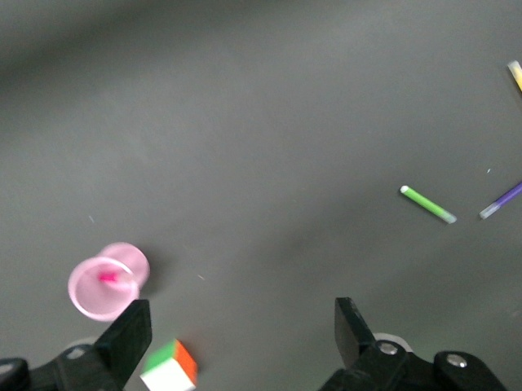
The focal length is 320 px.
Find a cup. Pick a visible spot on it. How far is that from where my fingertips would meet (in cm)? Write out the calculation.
Where the fingertips would meet: pixel (243, 318), depth ≈ 16.4 cm
Cup: pixel (89, 296), depth ≈ 46.6 cm
Ahead = object depth − fingertip depth = 46.6 − 16.4 = 30.2 cm
Right of the fingertips ≈ -24.9 cm
Down from the fingertips ≈ 8.2 cm
Total distance = √(ahead² + right² + down²) = √(30.2² + (-24.9)² + 8.2²) = 40.0 cm
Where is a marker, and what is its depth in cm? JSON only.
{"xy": [428, 204], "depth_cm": 60.6}
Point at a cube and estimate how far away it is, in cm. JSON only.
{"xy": [171, 369], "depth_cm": 51.0}
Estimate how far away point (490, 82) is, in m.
0.606
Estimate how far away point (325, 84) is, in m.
0.558
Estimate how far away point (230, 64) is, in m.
0.529
